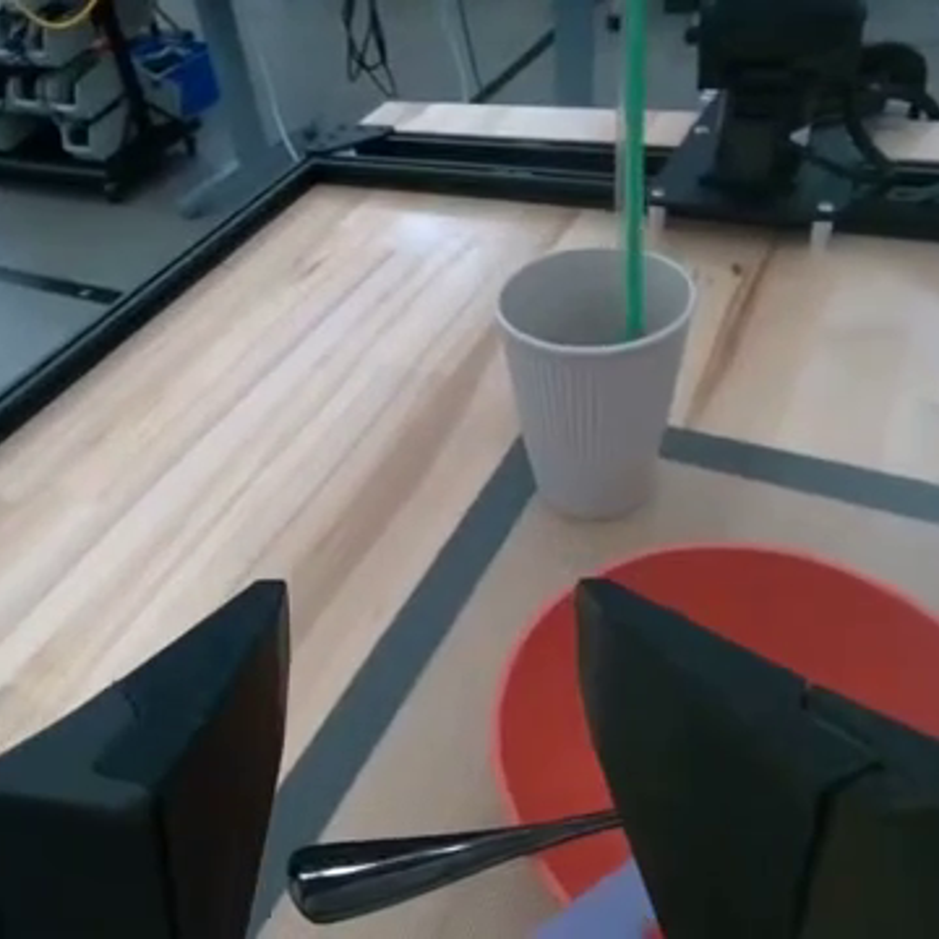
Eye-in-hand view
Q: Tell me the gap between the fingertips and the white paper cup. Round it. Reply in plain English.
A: The gap from the gripper tips to the white paper cup is around 26 centimeters.
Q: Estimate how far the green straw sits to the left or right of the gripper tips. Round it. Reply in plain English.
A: The arm's lateral step to align the jaws with the green straw is 10 centimeters to the right.
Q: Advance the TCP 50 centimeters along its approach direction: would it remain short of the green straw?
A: no
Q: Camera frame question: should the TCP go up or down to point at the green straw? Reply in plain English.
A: As shown by the wrist cam, the gripper reaches the green straw in aim by moving up.
